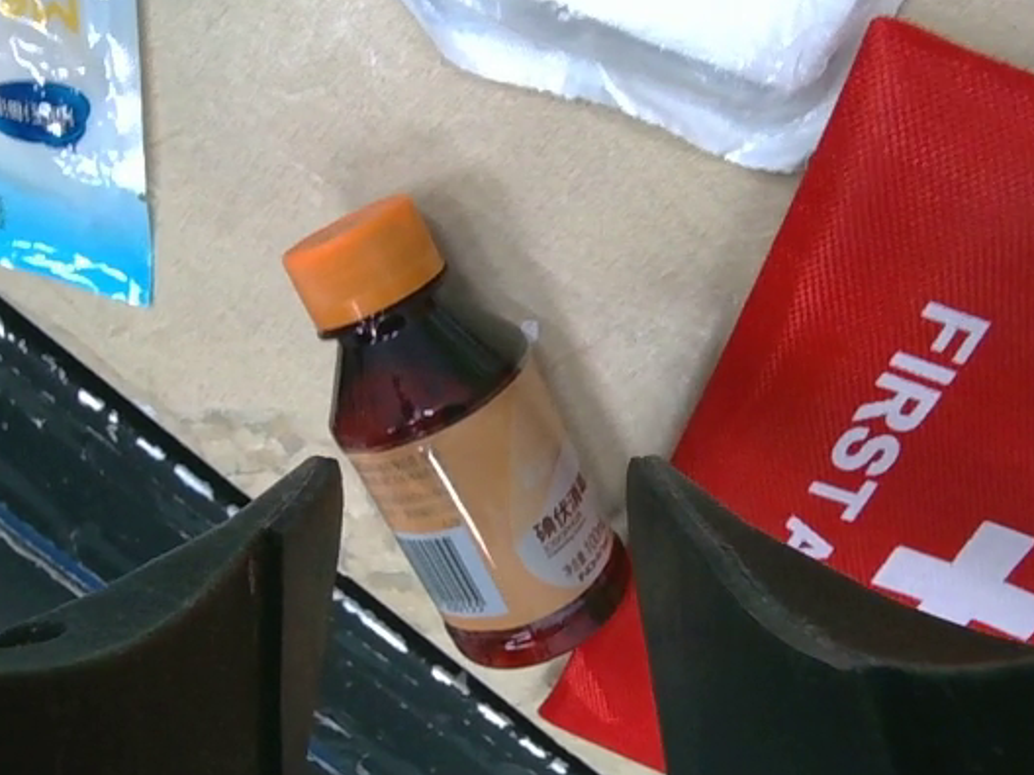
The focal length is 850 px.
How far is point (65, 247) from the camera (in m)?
0.209
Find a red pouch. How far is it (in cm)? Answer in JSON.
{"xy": [997, 417], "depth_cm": 16.0}
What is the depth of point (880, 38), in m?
0.138
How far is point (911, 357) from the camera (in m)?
0.157
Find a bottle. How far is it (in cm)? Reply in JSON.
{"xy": [449, 437], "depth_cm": 16.1}
